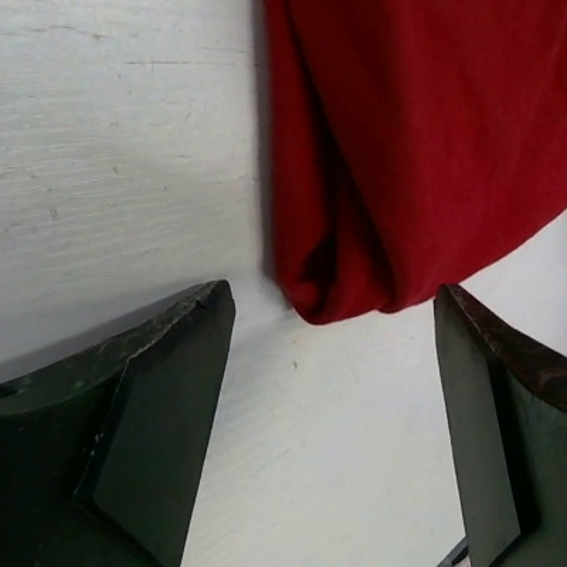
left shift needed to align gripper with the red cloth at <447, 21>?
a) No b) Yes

a

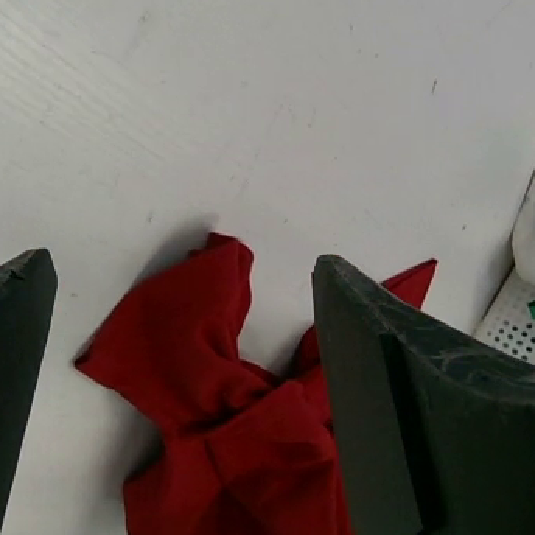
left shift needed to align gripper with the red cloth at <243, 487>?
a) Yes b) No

b

